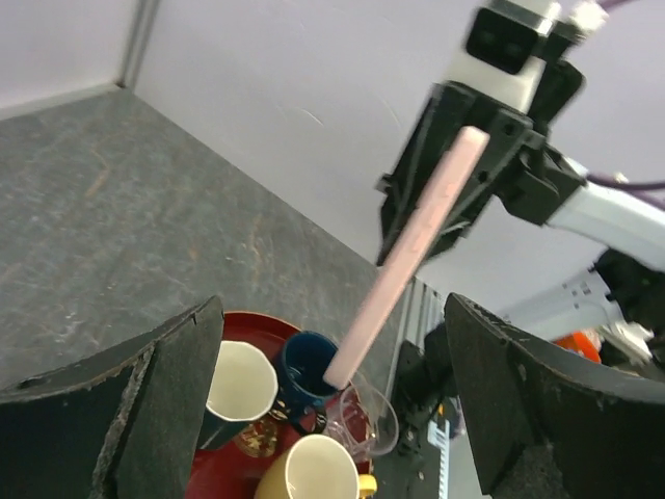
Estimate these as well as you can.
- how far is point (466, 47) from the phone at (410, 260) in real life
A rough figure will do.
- 15 centimeters
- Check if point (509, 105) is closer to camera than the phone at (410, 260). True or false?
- False
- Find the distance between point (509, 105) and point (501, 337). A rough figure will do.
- 21 centimeters
